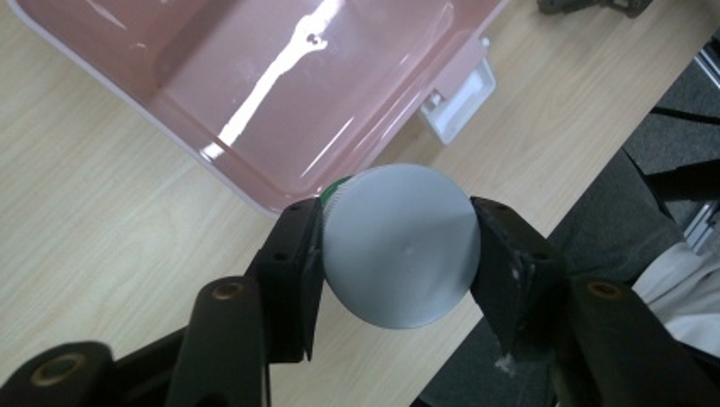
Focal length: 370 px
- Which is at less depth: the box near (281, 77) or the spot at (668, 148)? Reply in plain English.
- The box near (281, 77) is closer.
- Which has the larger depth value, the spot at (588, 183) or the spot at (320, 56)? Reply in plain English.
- I'd go with the spot at (588, 183).
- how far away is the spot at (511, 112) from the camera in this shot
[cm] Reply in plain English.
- It's about 31.6 centimetres away.
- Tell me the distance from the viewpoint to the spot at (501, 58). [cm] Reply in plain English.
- That's 31.2 centimetres.
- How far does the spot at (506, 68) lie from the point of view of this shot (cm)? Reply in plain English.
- 31.3 centimetres from the camera.
